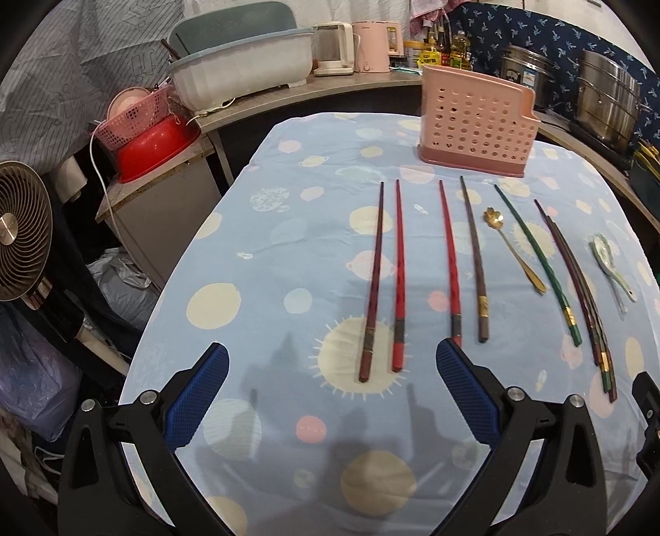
I'd like the distance from the camera to the point at (181, 161). Report lengths in centimetres. Digits only.
51.5
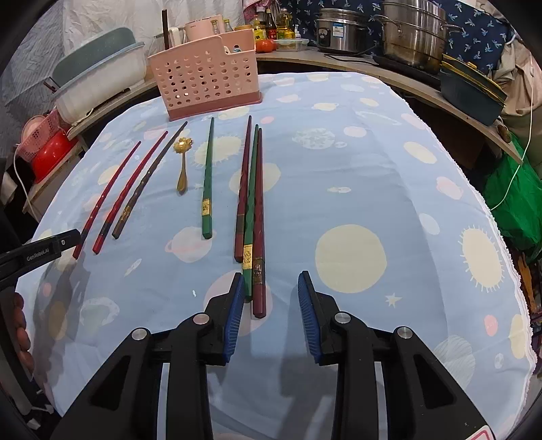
I'd like the distance from the camera to the point at (414, 238). Report lengths in centimetres. Digits only.
13.7
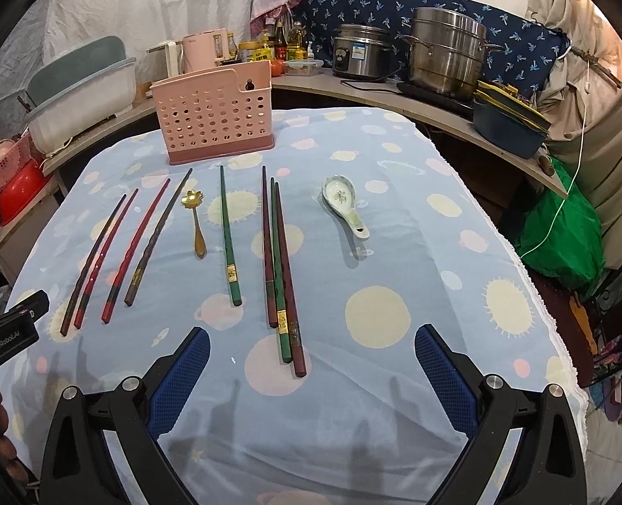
I'd like the distance from the camera to the point at (239, 417). Report lengths in centimetres. Digits only.
13.6
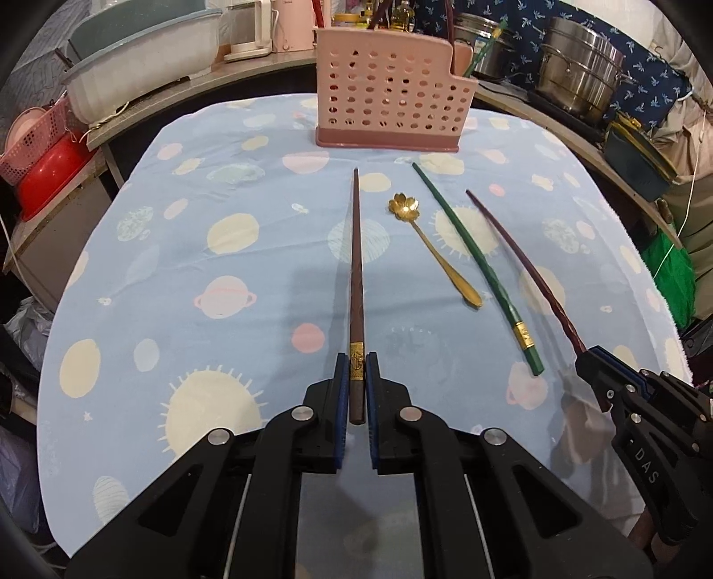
I'd like the distance from the camera to the point at (256, 396). Report lengths in centimetres. Digits only.
13.9
